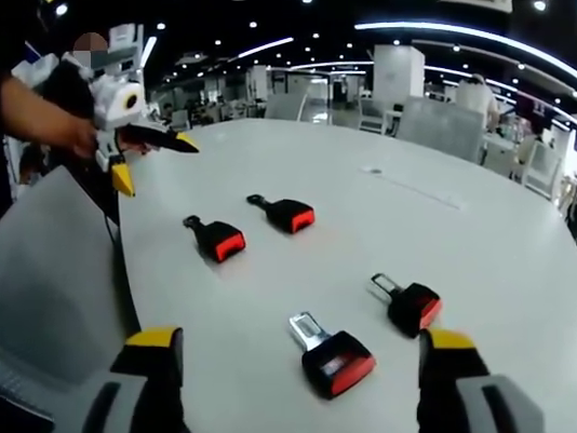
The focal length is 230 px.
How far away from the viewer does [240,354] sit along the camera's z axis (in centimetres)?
18.1

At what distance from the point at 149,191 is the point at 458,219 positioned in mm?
746

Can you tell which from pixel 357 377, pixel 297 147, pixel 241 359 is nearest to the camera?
pixel 357 377

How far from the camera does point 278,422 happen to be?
12.4cm

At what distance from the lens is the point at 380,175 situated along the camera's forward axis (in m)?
0.56

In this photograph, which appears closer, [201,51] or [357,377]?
[357,377]

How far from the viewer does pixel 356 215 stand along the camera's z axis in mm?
388

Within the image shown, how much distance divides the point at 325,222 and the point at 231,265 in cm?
16.5

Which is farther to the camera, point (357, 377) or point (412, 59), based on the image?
point (412, 59)

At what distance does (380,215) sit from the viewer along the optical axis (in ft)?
1.27

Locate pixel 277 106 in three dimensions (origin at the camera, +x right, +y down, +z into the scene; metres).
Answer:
(-0.095, -0.919, 1.743)

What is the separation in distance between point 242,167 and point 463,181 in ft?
2.23

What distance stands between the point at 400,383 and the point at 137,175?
0.90 meters

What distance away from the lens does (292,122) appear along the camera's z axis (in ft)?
4.77

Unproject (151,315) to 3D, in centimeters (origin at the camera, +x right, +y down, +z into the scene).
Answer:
(-16.1, 11.3, 21.3)

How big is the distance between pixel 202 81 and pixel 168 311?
700.5 centimetres

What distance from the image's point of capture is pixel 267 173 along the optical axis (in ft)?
1.91

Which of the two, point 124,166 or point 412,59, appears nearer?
point 124,166

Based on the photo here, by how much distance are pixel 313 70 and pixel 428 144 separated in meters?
6.27

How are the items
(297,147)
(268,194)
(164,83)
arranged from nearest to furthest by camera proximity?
(268,194), (297,147), (164,83)

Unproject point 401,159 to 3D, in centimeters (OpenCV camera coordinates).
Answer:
(39.4, -20.6, 71.5)

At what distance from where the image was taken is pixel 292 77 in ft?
18.57

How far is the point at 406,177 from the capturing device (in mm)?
557
